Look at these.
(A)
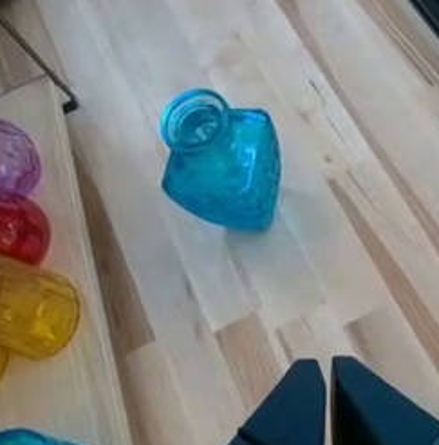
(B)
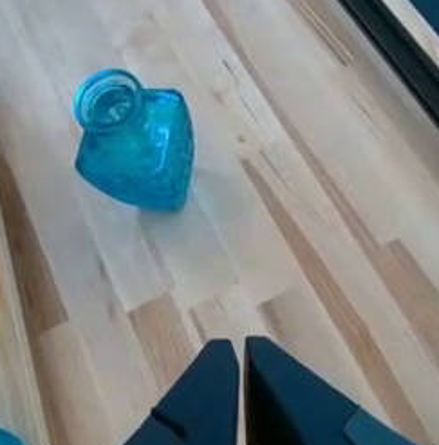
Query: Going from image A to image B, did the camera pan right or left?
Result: right
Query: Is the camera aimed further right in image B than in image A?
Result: yes
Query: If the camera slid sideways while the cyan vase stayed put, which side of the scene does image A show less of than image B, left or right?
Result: right
